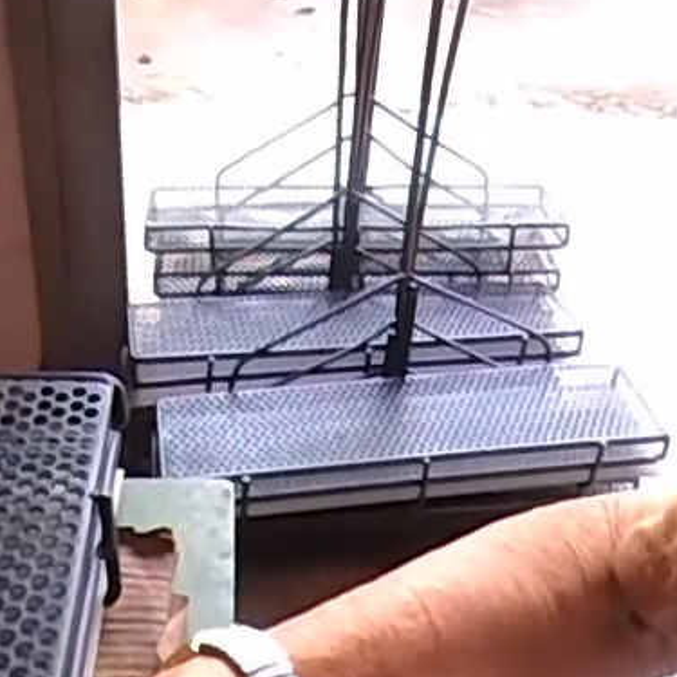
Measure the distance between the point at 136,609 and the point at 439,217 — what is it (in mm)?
1196

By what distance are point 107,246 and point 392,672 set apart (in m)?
1.06

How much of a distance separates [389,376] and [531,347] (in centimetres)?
20.8

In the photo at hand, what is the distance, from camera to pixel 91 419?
1.798ft

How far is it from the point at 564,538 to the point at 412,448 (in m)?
0.86

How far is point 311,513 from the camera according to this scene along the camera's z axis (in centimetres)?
124.2

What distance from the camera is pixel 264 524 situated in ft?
4.09

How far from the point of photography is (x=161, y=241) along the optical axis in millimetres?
1500

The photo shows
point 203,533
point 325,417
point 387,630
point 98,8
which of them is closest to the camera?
point 387,630

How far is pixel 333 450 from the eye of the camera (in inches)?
47.81

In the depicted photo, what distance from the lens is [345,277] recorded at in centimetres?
152.0

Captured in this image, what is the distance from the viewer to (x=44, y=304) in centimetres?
140.7

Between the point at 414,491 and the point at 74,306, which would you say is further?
the point at 74,306

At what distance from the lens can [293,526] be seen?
126.0 cm

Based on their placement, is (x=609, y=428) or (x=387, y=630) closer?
(x=387, y=630)

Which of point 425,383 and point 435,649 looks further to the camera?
point 425,383

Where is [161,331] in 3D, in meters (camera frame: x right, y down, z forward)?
(-0.244, -0.010, 1.391)

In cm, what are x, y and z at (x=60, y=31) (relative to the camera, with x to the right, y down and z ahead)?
(-32.7, -36.0, 115.4)

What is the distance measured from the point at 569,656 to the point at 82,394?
0.989 ft

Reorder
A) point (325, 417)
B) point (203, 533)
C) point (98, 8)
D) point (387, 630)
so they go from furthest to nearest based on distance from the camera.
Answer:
point (325, 417) → point (98, 8) → point (203, 533) → point (387, 630)

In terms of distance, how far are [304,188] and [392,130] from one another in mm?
188

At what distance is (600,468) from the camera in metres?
1.26

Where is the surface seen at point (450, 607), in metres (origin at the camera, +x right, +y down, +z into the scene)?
(0.039, 0.092, 0.357)
